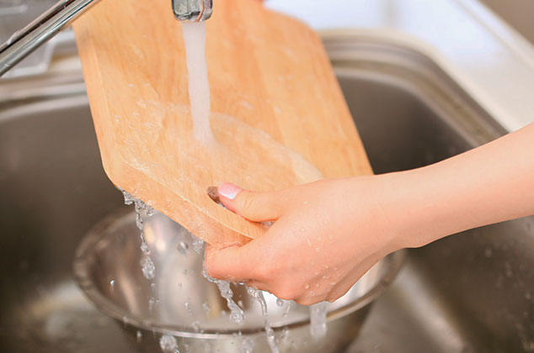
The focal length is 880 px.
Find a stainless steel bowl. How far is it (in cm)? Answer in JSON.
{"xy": [195, 293], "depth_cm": 68.9}
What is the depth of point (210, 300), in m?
0.681
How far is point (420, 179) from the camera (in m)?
0.484
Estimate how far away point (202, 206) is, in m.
0.505
